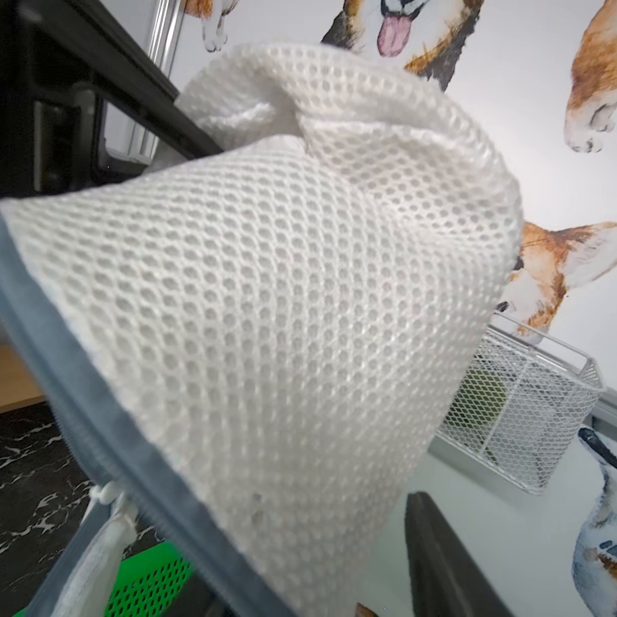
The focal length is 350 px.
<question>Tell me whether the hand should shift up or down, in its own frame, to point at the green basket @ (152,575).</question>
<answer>down</answer>
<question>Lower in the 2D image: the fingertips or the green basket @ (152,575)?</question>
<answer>the green basket @ (152,575)</answer>
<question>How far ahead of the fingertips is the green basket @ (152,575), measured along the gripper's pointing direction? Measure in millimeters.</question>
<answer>151 millimeters</answer>
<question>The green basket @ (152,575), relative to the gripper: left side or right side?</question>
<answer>left</answer>
